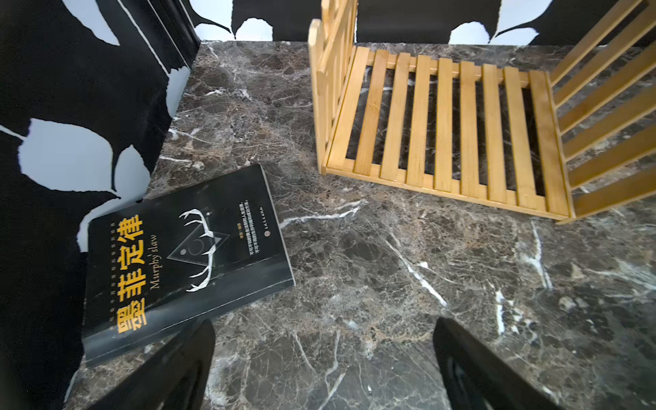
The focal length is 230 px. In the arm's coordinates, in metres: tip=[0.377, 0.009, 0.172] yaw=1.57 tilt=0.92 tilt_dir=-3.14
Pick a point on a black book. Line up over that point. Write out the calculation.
Black book: at (185, 262)
Where the gripper would land: (324, 321)
Gap right in the image: about -0.152 m
Gap up in the image: about 0.055 m
Image right, in the arm's axes = (cos(yaw), sin(yaw)) = (cos(1.57), sin(1.57)) = (0.001, 1.000)
Image up, in the arm's axes = (-sin(yaw), cos(yaw)) = (-1.000, 0.001)
Move = gap right * image right + gap up * image up = -0.152 * (0.001, 1.000) + 0.055 * (-1.000, 0.001) = (-0.055, -0.152) m
New position = tip + move = (0.377, 0.009) + (-0.055, -0.152) = (0.322, -0.143) m
Distance to move = sqrt((-0.055)^2 + (-0.152)^2) = 0.162 m
Lined up to begin with (within 0.02 m)? 0.162 >= 0.02, so no
